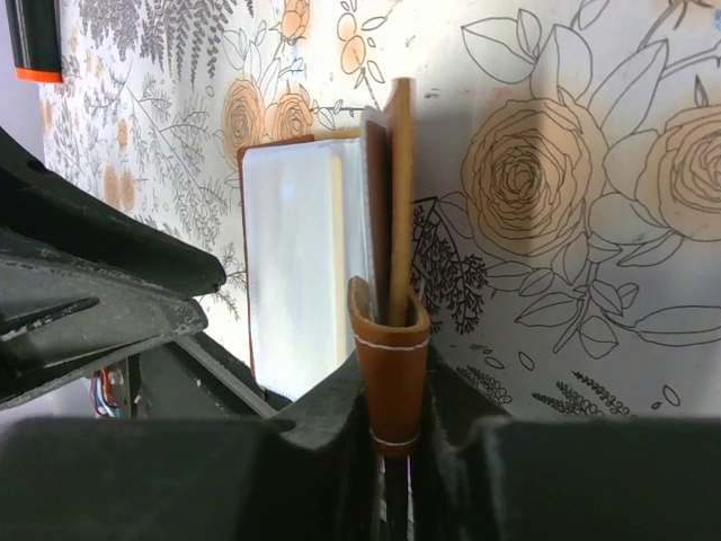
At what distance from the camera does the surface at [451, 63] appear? 0.131 meters.
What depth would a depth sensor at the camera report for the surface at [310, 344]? 0.175 meters.
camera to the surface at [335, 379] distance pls 0.099 meters.
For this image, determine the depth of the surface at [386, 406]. 0.092 meters.
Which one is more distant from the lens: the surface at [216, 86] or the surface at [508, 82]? The surface at [216, 86].
